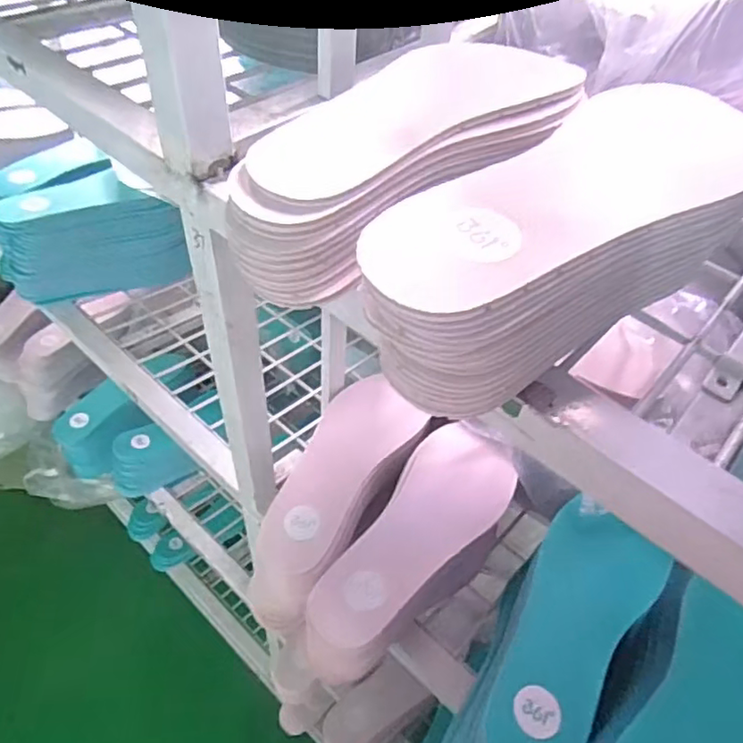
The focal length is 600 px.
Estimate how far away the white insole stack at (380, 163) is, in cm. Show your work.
Edges: (250, 284), (551, 57)
True size ≈ 17.8 cm
Size in pixels = √((551 − 250)² + (284 − 57)²) = 377 px
Distance from the camera = focal length × true size ÷ size in pixels = 600 × 17.8 ÷ 377 = 28.3 cm
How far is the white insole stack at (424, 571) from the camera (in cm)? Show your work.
Edges: (495, 444), (321, 679)
True size ≈ 23.3 cm
Size in pixels = √((495 − 321)² + (679 − 444)²) = 292 px
Distance from the camera = focal length × true size ÷ size in pixels = 600 × 23.3 ÷ 292 = 47.9 cm
